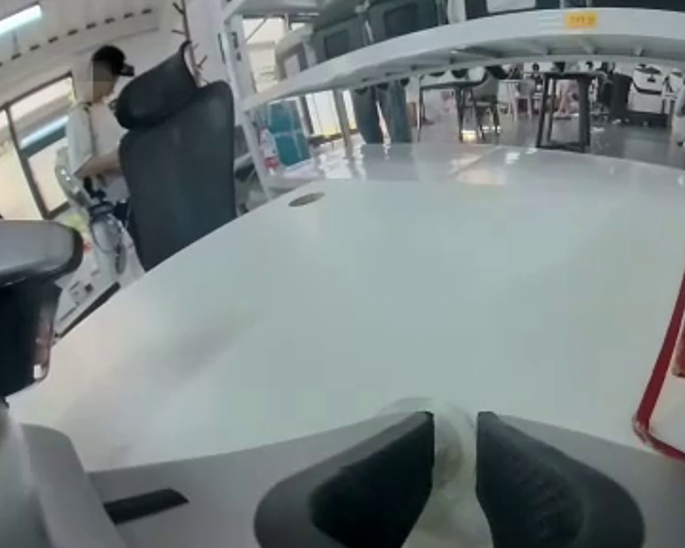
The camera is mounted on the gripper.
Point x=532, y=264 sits 192 millimetres from the camera.
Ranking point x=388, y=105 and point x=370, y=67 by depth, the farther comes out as point x=388, y=105.
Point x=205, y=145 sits 781 millimetres from the camera.
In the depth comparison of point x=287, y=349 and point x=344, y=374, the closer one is point x=344, y=374.
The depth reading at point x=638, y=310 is 117 millimetres.
